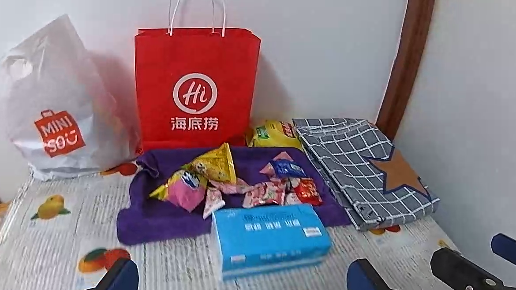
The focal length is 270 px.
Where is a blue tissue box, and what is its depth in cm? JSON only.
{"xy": [268, 238], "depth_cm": 34.7}
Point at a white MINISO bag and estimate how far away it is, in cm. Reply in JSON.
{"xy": [54, 105], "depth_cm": 37.5}
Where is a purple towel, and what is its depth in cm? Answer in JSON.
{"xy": [150, 218], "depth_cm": 37.9}
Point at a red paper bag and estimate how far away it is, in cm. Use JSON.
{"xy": [194, 77], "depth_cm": 46.8}
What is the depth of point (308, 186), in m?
0.47
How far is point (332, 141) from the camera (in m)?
0.64
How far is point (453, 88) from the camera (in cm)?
50.0
